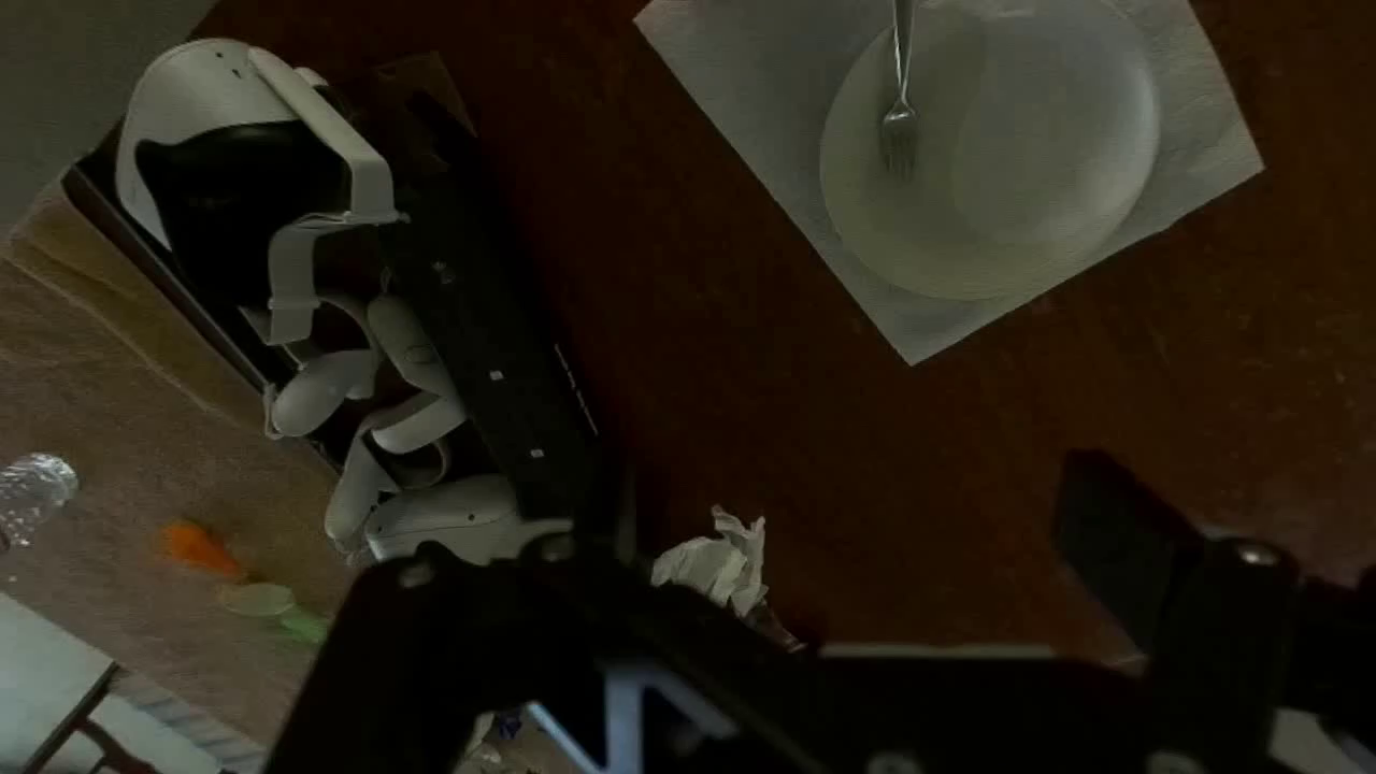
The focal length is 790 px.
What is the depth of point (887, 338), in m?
0.656
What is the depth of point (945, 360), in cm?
66.5
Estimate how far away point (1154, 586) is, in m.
0.127
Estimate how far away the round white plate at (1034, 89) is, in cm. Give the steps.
Real size ≈ 21.8 cm
Edge pixels: (821, 149), (1156, 149)
Size in the image = 1156 - 821 = 335 px
Distance from the camera = focal length × real size / size in the image = 790 × 21.8 / 335 = 51.4 cm
